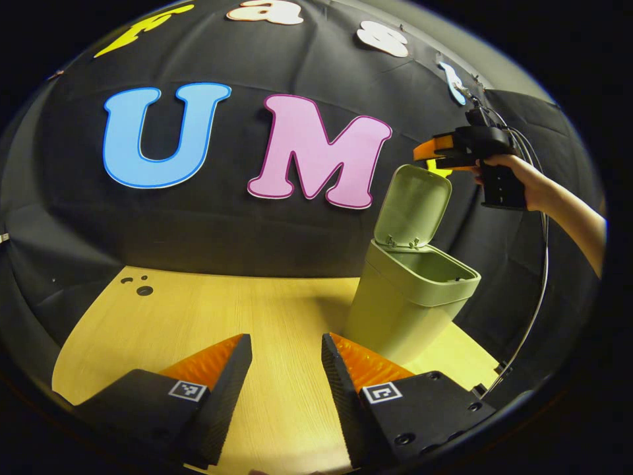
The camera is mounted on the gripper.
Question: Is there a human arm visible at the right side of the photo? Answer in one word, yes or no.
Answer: Yes

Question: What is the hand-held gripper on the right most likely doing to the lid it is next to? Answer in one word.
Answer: Opening

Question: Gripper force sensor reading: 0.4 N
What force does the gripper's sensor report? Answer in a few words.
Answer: 0.4 N

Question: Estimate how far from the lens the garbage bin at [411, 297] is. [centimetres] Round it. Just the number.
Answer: 30

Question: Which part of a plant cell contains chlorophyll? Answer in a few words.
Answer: The chloroplast

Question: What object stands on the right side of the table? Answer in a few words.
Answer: A green trash bin

